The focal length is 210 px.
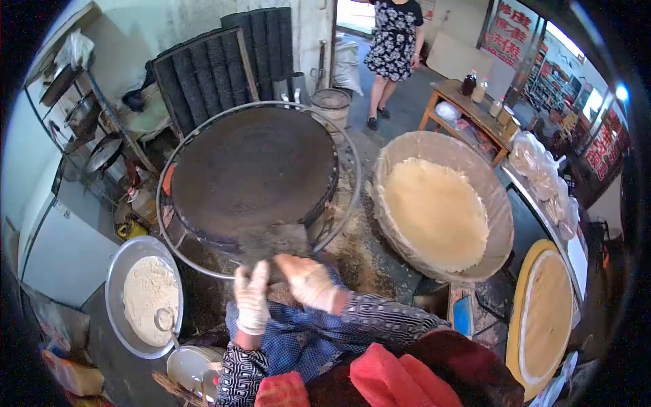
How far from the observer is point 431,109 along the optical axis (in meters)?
0.98

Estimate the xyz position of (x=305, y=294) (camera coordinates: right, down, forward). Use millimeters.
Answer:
(-28, 187, 393)

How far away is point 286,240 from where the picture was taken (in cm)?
53.6

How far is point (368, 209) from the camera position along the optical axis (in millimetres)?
1212

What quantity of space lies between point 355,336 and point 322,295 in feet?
0.48

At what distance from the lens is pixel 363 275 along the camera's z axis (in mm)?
1015

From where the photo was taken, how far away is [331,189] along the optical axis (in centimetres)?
65.4

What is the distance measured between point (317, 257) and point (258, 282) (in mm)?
740

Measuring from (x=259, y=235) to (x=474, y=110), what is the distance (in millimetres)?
1186

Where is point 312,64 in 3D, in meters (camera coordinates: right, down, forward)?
(-0.049, -0.992, 1.267)

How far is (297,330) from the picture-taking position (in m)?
0.50

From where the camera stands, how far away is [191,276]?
0.94 m

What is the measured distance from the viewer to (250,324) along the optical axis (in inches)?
12.13

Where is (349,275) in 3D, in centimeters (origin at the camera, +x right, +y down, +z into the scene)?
(15.3, 37.9, 101.7)

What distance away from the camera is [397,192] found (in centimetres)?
103.1
